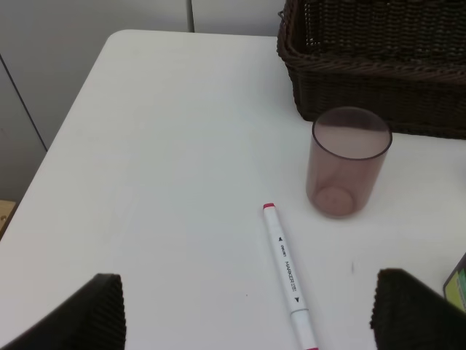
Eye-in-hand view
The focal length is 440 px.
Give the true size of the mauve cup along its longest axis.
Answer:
It's about 97 mm long.
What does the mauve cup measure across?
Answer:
58 mm wide.
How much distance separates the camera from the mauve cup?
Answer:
Looks like 371 mm.
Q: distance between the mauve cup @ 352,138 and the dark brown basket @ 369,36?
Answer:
Approximately 255 mm.
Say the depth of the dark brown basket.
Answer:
568 mm, roughly.
